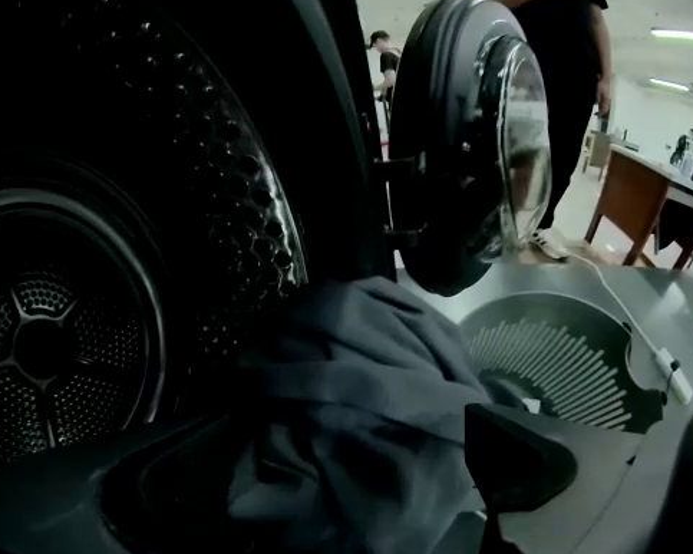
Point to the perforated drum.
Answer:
[45, 339]

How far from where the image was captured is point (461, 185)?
18.9 centimetres

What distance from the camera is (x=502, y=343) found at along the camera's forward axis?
35.1cm

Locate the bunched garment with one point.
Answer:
(360, 412)

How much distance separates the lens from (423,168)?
0.184 meters

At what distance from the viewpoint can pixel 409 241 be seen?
0.679 feet

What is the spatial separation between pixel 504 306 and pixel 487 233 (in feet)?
0.491

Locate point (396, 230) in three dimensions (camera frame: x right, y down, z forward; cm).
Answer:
(4.8, -4.5, 20.6)

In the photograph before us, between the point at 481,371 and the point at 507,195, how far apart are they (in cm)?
40.8

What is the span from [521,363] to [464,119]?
1.559 feet

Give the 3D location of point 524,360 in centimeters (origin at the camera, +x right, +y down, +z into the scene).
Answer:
(37.8, 16.8, 36.0)

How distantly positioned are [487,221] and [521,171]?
0.064m

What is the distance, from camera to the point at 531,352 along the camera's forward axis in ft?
1.113

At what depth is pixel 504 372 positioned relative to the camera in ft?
1.343

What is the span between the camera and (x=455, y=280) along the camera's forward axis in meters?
0.285

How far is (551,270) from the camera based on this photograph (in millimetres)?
659
